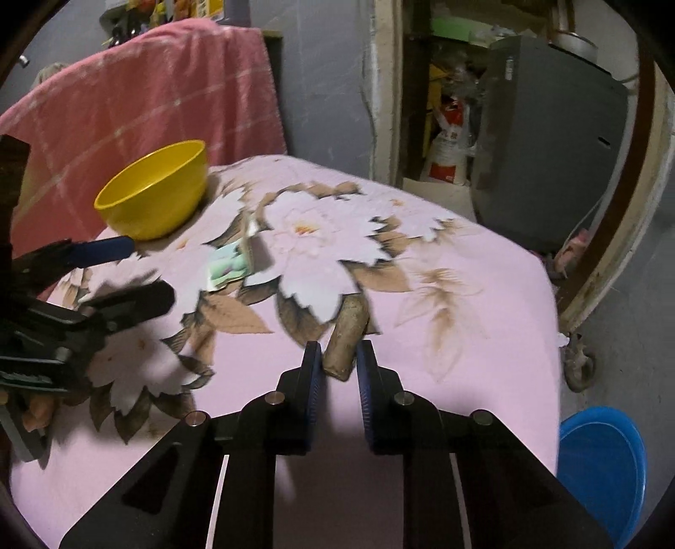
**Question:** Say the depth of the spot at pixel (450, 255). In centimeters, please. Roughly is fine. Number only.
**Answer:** 16

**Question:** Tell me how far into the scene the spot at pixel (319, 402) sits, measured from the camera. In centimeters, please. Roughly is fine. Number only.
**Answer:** 11

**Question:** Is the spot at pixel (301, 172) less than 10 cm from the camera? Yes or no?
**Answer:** no

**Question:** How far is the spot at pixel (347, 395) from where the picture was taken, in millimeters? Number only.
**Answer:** 111

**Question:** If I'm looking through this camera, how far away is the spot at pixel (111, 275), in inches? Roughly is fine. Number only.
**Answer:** 7

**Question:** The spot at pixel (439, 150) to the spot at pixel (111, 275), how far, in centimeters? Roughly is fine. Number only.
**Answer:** 147

